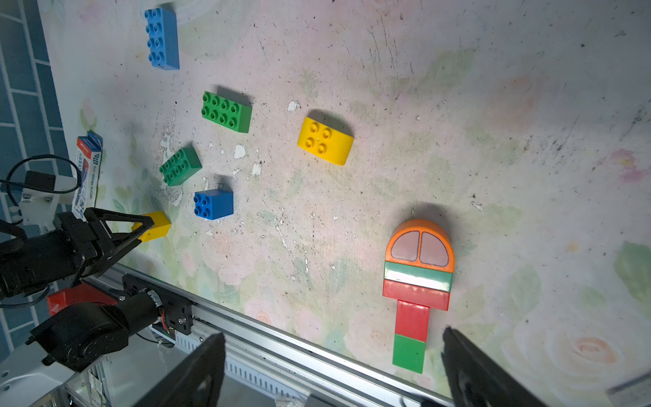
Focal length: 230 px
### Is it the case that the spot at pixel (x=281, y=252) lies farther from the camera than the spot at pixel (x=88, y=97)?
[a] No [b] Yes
a

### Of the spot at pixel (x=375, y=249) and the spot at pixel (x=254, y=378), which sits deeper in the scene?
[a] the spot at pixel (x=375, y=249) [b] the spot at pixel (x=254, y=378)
b

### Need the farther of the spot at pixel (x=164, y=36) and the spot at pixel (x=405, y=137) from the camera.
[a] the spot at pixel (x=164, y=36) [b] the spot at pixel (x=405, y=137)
a

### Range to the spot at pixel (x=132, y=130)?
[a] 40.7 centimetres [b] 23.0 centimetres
a

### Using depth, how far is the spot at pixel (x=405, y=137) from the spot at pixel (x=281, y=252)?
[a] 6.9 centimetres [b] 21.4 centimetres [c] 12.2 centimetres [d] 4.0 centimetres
b

